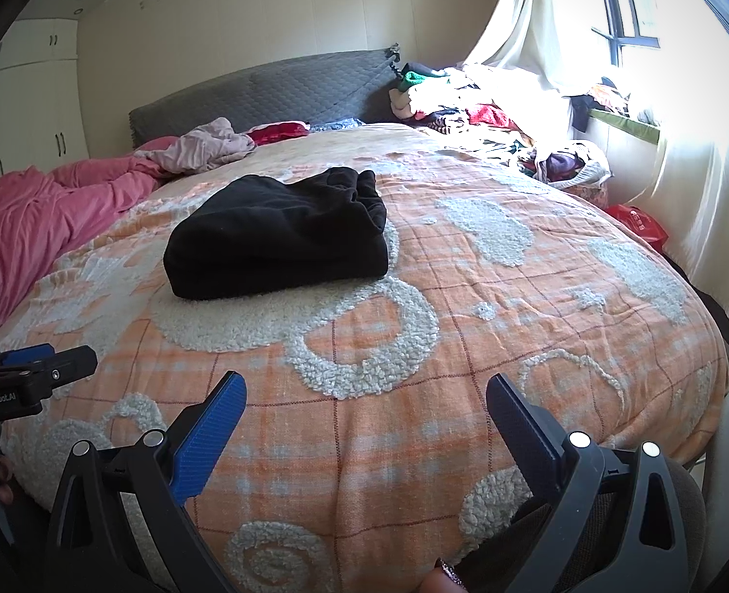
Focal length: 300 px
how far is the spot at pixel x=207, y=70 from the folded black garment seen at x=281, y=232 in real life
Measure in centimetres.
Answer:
About 251 cm.
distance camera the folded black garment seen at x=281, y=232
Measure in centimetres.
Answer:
About 21 cm.
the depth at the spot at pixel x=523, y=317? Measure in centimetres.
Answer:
About 18 cm.
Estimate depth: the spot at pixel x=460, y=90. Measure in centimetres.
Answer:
About 141 cm.
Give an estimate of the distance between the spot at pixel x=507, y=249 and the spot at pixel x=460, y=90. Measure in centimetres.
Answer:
About 172 cm.
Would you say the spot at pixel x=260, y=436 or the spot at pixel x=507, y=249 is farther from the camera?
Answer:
The spot at pixel x=507, y=249.
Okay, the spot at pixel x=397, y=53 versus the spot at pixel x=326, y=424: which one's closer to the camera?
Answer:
The spot at pixel x=326, y=424.
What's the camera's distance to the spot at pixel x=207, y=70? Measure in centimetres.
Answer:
About 159 cm.
